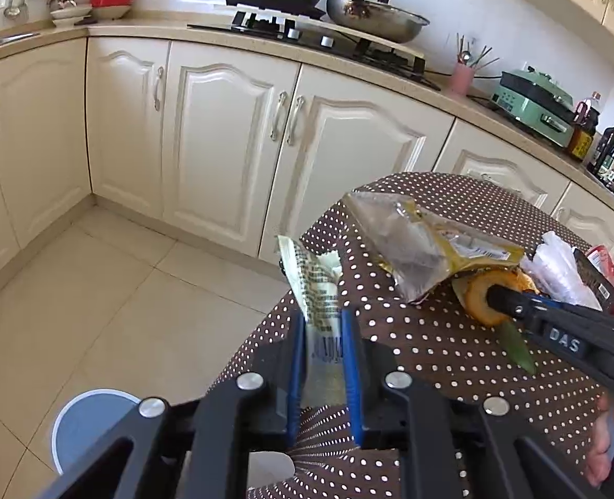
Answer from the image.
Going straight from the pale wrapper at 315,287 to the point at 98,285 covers 1085 mm.
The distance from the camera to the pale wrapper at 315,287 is 126 mm.
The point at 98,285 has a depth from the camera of 930 mm.
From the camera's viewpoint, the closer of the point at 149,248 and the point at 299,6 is the point at 299,6.
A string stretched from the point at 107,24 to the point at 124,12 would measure 556 mm.
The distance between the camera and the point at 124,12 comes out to 1072 mm.
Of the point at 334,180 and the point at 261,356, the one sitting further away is the point at 334,180.
